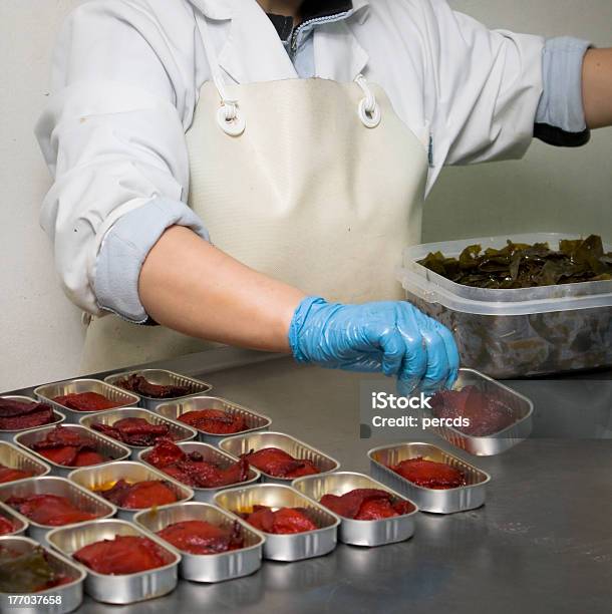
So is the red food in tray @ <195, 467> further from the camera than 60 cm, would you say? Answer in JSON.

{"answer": true}

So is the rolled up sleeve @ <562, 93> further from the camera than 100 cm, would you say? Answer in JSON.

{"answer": true}

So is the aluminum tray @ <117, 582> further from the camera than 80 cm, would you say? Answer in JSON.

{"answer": true}

